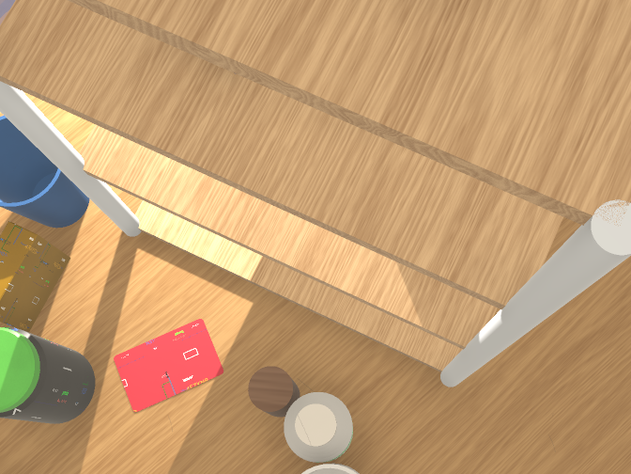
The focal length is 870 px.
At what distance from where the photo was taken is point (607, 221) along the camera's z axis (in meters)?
0.27

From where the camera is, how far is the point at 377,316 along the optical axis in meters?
0.77

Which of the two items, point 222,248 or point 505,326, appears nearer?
point 505,326

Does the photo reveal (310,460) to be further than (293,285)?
No

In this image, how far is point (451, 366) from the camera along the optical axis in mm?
674

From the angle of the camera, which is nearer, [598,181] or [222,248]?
[598,181]

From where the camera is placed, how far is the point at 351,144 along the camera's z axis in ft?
1.50

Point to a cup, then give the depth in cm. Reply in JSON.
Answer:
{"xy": [22, 177], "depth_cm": 79.3}

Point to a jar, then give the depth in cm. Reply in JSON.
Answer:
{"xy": [22, 376], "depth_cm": 62.9}

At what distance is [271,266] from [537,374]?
9.95 inches

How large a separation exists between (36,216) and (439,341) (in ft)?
1.20

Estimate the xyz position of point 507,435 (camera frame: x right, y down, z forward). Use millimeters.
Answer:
(165, 171, 746)

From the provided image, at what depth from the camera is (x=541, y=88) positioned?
0.926 ft

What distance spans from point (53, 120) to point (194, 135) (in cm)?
42.5

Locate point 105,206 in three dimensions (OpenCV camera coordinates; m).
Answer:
(-0.171, -0.025, 0.711)

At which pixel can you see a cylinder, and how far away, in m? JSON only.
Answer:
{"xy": [272, 390], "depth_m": 0.679}

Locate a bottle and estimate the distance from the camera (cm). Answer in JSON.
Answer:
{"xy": [318, 427], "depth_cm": 62.8}

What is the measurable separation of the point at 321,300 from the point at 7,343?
0.874ft

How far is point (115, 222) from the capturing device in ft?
2.49

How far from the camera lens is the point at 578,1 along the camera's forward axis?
0.949ft

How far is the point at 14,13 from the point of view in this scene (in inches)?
19.03
